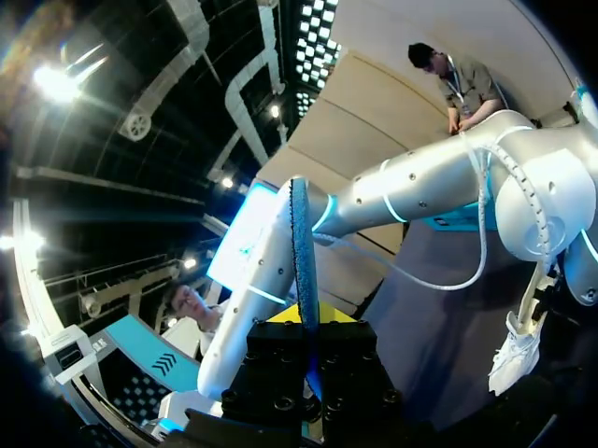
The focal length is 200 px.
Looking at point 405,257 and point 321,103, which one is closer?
point 405,257

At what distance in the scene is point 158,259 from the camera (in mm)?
4950

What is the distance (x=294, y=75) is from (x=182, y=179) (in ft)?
14.478

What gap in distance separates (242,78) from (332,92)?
10.685 feet

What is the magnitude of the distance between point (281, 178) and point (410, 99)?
2.027 metres

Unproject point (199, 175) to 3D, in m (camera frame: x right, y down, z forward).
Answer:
(-3.370, -1.627, 5.043)

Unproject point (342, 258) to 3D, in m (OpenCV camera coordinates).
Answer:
(0.321, 0.307, 2.076)

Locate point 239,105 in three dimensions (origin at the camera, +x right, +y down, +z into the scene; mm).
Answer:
(-1982, -3399, 4336)

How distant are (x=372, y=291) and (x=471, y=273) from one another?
74.99 inches

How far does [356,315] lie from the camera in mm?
2330

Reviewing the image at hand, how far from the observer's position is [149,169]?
10.769ft

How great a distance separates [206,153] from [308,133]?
4.022 metres

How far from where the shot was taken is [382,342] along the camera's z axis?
26.15 inches

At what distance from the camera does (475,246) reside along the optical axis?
469 millimetres

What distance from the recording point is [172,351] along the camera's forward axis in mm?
1653

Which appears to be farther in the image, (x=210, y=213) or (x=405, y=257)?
(x=210, y=213)

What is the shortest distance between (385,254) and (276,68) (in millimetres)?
5545

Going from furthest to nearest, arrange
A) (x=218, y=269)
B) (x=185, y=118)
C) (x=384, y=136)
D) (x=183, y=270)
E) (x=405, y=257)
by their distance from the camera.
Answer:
(x=183, y=270), (x=185, y=118), (x=384, y=136), (x=218, y=269), (x=405, y=257)

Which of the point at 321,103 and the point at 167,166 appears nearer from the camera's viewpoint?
the point at 321,103

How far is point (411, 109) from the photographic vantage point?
79.51 inches

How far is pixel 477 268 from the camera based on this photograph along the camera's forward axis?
42.3 centimetres

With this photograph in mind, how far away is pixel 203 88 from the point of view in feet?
10.185

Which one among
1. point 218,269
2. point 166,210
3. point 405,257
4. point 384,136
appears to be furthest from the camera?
point 166,210
